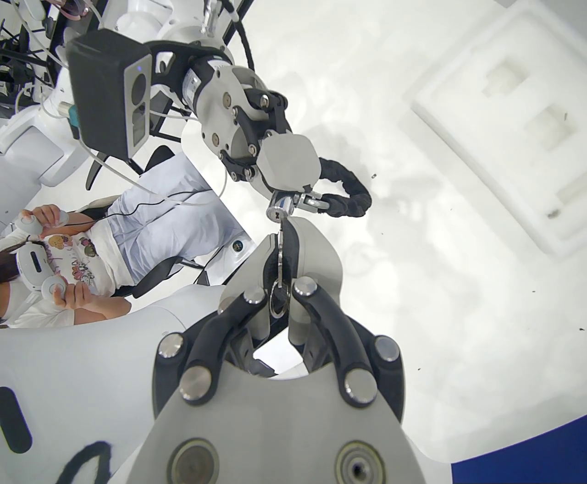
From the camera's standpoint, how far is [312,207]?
0.17 m

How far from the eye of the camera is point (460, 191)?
0.34 m

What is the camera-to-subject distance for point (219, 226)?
759 mm

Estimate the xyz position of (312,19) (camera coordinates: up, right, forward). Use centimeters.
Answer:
(41.8, 4.9, 40.6)

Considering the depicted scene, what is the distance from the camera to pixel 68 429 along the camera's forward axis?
0.22 m

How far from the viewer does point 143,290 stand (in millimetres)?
759

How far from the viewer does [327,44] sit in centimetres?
40.1

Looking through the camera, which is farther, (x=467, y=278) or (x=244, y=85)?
(x=467, y=278)

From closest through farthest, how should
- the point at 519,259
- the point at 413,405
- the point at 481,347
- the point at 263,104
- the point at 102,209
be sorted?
the point at 263,104 → the point at 519,259 → the point at 481,347 → the point at 413,405 → the point at 102,209

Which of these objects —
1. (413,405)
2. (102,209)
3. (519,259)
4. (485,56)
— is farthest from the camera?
(102,209)

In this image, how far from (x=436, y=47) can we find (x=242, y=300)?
1.583 ft

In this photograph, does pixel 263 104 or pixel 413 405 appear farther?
pixel 413 405

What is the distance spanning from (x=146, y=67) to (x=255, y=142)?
3.07 inches

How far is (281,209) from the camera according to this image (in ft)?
0.53

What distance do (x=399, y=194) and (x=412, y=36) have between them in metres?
0.26

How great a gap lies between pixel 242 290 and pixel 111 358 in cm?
37.1

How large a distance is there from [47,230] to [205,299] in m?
0.64

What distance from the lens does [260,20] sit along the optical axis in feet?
1.49

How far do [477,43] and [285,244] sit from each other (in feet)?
1.38

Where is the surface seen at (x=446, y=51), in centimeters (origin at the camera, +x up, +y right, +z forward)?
(28.9, 25.6, 32.0)

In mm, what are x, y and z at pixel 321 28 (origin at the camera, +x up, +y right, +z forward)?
(394, 66, 402)

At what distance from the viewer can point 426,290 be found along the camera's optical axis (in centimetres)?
37.9

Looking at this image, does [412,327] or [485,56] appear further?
[412,327]
